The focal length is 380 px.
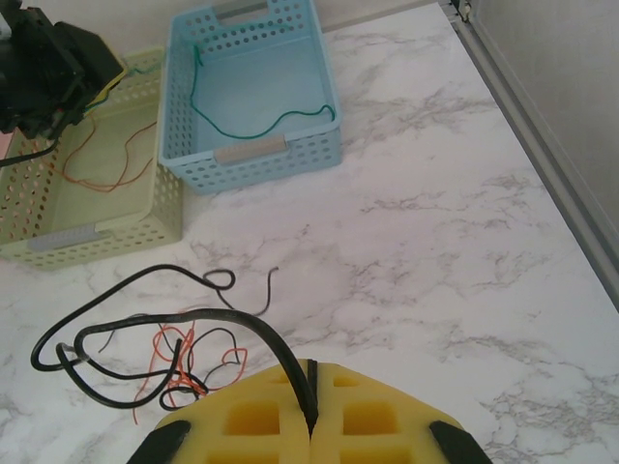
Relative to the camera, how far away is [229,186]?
48.3cm

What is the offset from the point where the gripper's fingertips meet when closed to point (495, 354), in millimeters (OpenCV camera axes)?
(171, 74, 256)

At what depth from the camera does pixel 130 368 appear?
407 mm

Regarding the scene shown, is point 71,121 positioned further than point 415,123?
No

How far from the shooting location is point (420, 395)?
345mm

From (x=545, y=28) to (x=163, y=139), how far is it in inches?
18.97

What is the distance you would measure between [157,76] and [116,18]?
0.112 meters

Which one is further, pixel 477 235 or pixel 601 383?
pixel 477 235

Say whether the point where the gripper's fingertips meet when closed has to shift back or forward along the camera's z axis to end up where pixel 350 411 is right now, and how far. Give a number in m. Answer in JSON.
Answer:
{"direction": "back", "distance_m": 0.022}

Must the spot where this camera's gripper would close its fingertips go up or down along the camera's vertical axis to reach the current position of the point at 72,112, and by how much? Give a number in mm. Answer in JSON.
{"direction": "up", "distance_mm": 140}

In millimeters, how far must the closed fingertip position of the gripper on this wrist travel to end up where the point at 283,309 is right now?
317

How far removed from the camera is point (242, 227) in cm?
46.4

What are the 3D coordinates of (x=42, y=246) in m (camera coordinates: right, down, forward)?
(-0.286, 0.013, 0.405)

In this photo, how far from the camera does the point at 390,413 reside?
70mm

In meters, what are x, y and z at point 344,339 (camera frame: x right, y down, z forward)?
(0.035, 0.104, 0.380)

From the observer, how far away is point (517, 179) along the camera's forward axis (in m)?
0.427

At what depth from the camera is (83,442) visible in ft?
1.247

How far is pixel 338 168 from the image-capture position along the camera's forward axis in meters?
0.479

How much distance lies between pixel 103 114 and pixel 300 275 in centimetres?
43.4

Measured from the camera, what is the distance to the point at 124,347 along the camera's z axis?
42.0cm

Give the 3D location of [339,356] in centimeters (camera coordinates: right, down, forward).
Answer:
(3.0, 11.9, 37.4)

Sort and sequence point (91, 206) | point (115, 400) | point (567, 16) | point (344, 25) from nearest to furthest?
point (115, 400) < point (567, 16) < point (91, 206) < point (344, 25)

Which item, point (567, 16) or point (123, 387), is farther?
point (567, 16)

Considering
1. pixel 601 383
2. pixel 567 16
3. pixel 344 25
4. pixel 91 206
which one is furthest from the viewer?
pixel 344 25

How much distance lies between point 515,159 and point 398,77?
198 mm

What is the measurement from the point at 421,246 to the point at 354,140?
170 mm

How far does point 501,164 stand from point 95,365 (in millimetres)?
509
